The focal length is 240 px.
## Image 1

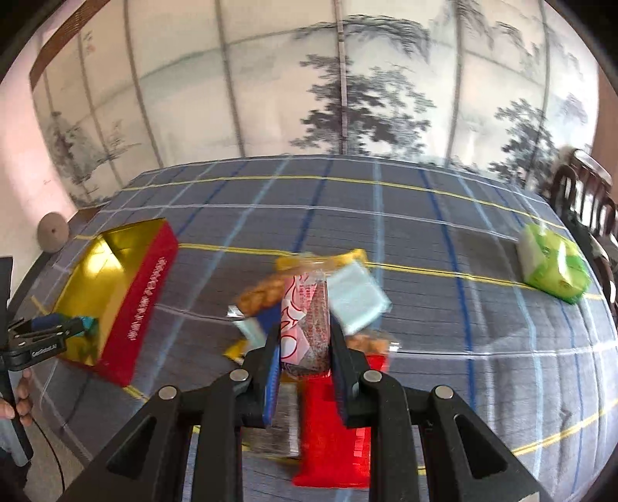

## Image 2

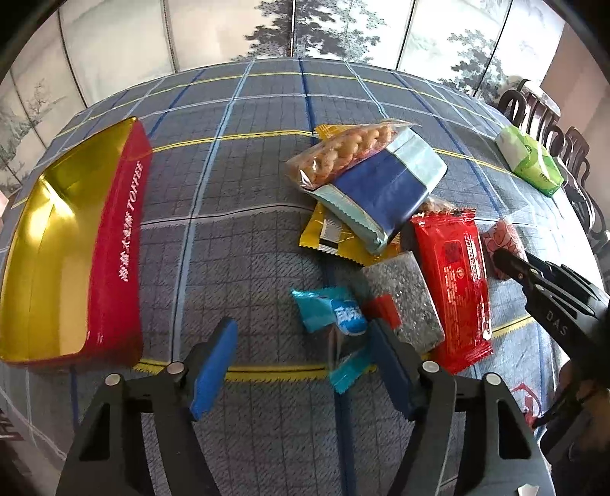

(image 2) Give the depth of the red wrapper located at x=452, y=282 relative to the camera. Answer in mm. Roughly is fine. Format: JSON {"estimate_mm": 124}
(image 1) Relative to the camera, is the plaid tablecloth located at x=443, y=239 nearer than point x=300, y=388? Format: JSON {"estimate": false}
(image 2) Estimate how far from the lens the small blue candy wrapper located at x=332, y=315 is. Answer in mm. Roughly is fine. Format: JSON {"estimate_mm": 112}
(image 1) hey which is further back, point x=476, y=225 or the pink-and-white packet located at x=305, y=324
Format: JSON {"estimate": "point x=476, y=225"}
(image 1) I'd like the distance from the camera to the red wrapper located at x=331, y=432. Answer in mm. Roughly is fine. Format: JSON {"estimate_mm": 135}
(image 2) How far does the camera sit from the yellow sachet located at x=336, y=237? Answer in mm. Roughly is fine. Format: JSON {"estimate_mm": 146}
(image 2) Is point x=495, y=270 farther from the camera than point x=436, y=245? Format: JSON {"estimate": true}
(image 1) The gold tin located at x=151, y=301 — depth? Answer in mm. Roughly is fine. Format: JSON {"estimate_mm": 244}
